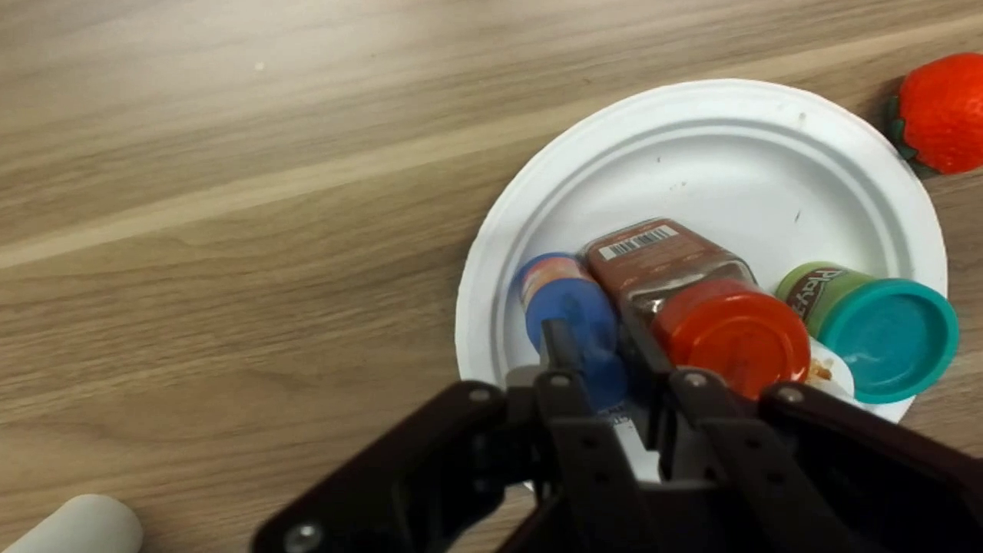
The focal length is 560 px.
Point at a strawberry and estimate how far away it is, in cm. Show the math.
Location: (937, 104)
Opposite edges: (935, 61), (935, 170)
Size in pixels = 170 − 61 = 109 px
True size ≈ 4.2 cm
Distance = focal length × true size / size in pixels = 560 × 4.2 / 109 = 21.6 cm
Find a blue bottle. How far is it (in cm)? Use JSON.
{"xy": [561, 293], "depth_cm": 19.1}
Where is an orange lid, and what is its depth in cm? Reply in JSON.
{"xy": [728, 331], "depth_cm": 15.8}
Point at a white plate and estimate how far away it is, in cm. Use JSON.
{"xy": [735, 156], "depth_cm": 24.5}
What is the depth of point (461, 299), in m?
0.25
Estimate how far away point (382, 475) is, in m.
0.10
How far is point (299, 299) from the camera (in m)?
0.27
